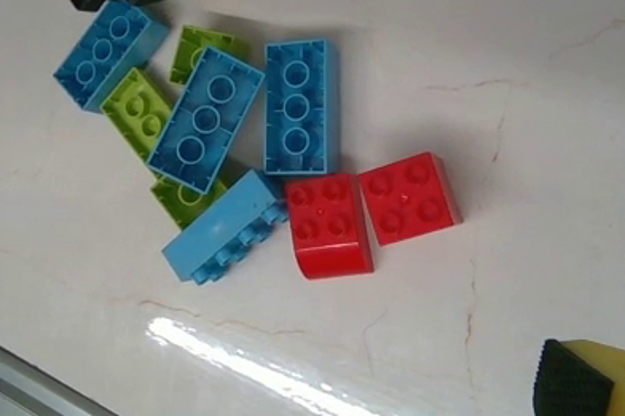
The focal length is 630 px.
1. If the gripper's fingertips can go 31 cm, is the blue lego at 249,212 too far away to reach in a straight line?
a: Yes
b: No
b: No
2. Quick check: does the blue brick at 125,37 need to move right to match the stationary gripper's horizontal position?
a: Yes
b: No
a: Yes
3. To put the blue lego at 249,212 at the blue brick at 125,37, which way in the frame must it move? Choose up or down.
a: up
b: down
a: up
